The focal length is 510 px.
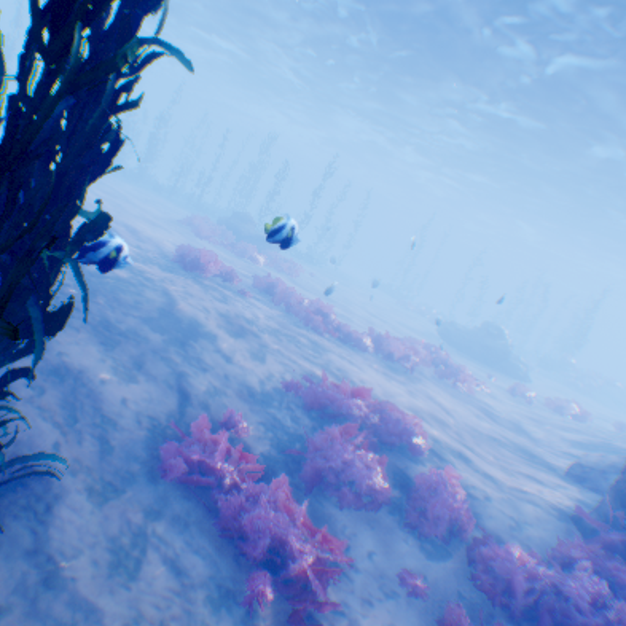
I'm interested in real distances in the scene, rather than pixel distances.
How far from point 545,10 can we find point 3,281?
20.1 meters

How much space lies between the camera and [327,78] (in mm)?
35415

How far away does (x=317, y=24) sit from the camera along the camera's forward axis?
26.4 meters

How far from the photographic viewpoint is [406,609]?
7.03 meters

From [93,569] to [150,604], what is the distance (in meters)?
0.68

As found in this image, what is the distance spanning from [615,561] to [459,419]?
17.5ft

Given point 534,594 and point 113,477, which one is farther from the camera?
point 534,594

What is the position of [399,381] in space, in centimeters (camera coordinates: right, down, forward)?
(217, 173, 1408)

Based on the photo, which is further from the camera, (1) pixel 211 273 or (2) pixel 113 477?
(1) pixel 211 273

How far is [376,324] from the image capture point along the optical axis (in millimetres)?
23426

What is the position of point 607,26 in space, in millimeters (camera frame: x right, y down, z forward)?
(9547, -9478, 17011)

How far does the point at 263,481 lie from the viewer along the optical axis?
721cm

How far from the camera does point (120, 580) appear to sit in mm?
5327

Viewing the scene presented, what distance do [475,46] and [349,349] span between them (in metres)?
15.6

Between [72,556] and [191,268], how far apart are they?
9.85 meters

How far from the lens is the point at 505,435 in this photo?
14001 mm

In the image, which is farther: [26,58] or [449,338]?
[449,338]

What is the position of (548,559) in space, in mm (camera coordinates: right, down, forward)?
(3227, 3399, 7962)

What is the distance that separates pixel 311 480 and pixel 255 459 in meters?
0.94

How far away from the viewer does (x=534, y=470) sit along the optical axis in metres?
11.5

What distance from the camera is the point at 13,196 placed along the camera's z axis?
7.71 ft

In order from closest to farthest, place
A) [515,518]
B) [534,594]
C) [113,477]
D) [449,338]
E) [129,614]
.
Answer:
[129,614]
[113,477]
[534,594]
[515,518]
[449,338]

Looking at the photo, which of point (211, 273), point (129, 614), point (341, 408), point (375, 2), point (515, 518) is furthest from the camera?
point (375, 2)
